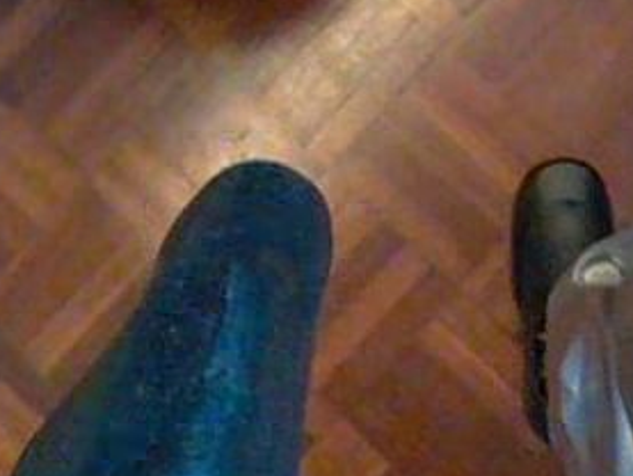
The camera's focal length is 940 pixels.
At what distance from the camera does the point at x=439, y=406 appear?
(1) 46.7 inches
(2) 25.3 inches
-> (2) 25.3 inches
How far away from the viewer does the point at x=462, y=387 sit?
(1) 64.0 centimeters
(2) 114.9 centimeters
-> (1) 64.0 centimeters
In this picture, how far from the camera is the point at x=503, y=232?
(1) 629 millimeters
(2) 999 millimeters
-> (1) 629 millimeters
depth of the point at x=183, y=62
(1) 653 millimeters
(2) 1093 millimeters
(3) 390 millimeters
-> (1) 653 millimeters
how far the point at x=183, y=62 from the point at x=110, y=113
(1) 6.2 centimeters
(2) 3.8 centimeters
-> (1) 6.2 centimeters
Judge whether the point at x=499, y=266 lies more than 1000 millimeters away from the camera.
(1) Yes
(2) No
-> (2) No
